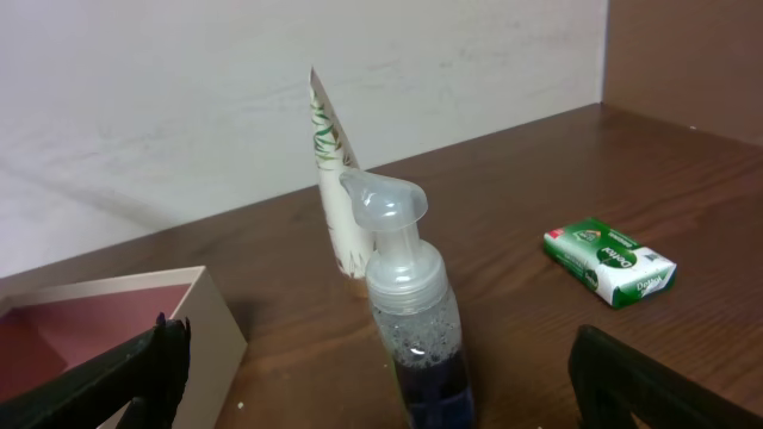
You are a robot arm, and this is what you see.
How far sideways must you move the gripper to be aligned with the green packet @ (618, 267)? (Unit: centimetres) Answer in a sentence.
Taken left-right from the claw, the green packet @ (618, 267) is located 18.6 centimetres right.
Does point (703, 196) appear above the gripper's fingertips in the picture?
Yes.
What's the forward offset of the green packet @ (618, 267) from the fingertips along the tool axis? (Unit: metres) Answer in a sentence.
The forward offset of the green packet @ (618, 267) from the gripper's fingertips along the approach axis is 0.184 metres.
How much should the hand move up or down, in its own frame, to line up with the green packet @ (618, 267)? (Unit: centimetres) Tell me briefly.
Move 9.2 centimetres down.
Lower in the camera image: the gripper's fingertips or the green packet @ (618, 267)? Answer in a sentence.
In the camera image, the gripper's fingertips appear lower than the green packet @ (618, 267).
